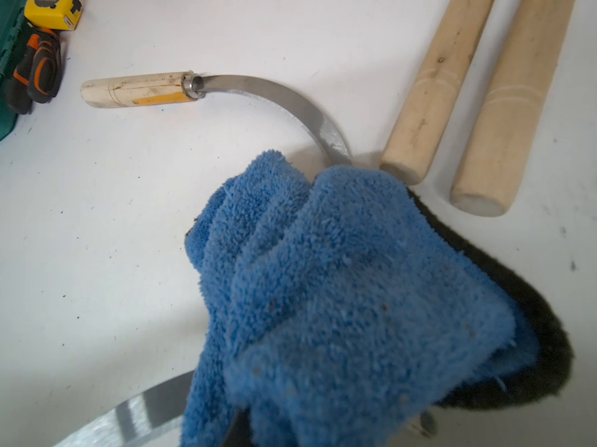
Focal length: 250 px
Operator: What's the distance from my viewpoint to point x=87, y=313?
Robot: 18.8 centimeters.
Operator: Report the depth value at point x=558, y=403.
Robot: 10.2 centimeters.
Operator: Find the depth of point x=88, y=82.
Robot: 25.0 centimeters.
Operator: What distance is point x=265, y=194 from the camera at?
Robot: 10.9 centimeters.
Operator: what is distance of point x=358, y=105 to the camera
Robot: 16.1 centimeters.
Operator: Identify whichever of point x=474, y=143 and point x=109, y=48 lies farther from the camera.
Robot: Point x=109, y=48.
